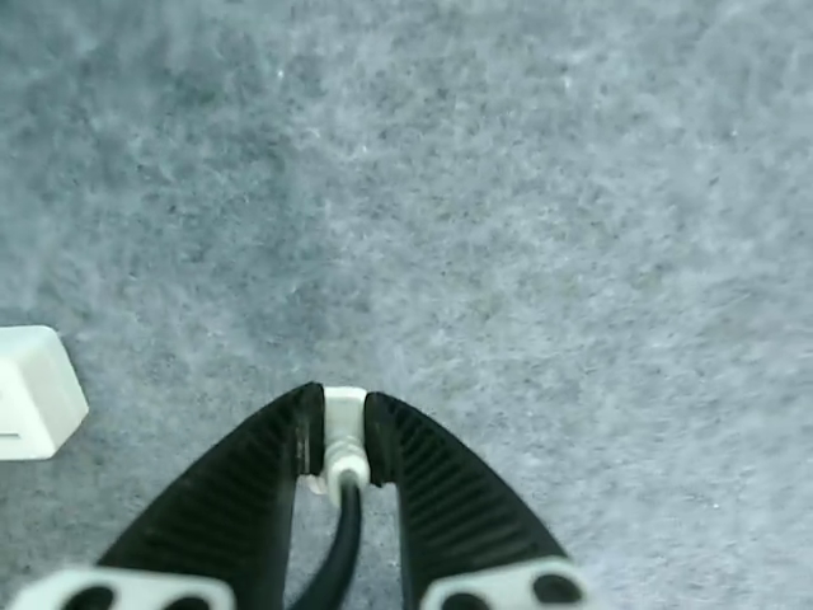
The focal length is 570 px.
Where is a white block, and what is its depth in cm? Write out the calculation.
Location: (32, 395)
Endpoints: (44, 325), (44, 458)
Apparent size = 458 - 325 = 133 px
Actual size ~ 4.2 cm
Depth = focal length * actual size / apparent size = 570 * 4.2 / 133 = 18.0 cm
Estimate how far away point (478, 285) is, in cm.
16.9
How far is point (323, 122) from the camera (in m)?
0.15
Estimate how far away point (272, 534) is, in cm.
9.0
